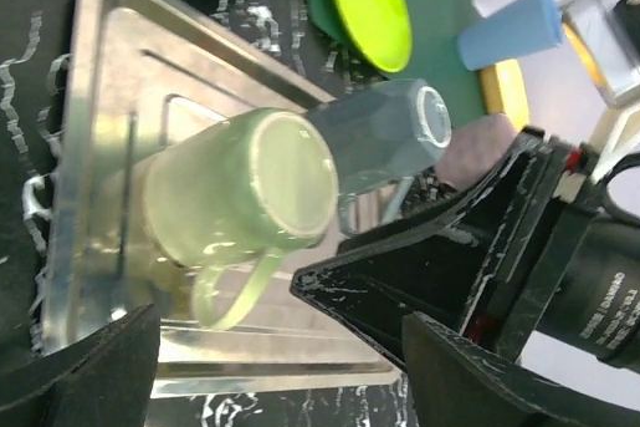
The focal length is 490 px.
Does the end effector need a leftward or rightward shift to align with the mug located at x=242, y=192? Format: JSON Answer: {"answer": "left"}
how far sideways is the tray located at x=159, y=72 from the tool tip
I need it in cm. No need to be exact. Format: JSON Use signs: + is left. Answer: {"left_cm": 9}
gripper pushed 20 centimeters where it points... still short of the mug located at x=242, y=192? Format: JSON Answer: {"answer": false}
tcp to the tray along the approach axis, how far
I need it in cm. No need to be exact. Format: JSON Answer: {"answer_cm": 22}
